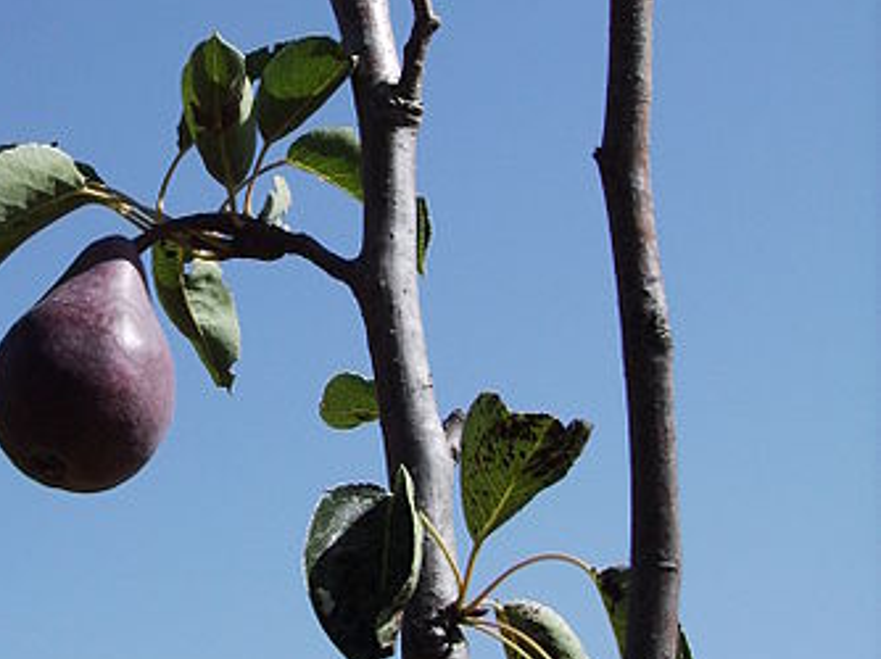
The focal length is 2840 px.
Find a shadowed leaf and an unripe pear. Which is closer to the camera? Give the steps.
Shadowed leaf: at (365, 568), depth ≈ 83.7 cm
Unripe pear: at (85, 375), depth ≈ 92.4 cm
Compare the depths: 83.7 < 92.4
Answer: shadowed leaf
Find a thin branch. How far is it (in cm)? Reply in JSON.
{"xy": [246, 241], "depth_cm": 94.8}
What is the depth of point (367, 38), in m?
0.952
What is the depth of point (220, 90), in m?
1.020
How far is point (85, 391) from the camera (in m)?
0.924
